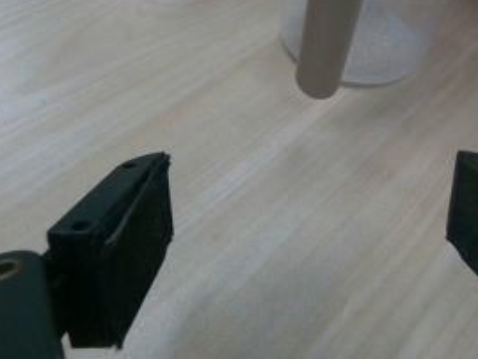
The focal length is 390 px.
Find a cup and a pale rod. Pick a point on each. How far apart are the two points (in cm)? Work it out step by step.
Cup: at (400, 20), depth ≈ 16.1 cm
Pale rod: at (331, 20), depth ≈ 12.7 cm
Offset in the image plane ≈ 3.5 cm
Depth offset = 16.1 − 12.7 = 3.4 cm
Total distance = √(offset in the image plane² + depth offset²) = √(3.5² + 3.4²) = 4.9 cm
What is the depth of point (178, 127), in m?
0.168
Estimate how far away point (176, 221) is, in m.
0.141
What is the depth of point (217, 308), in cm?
12.4
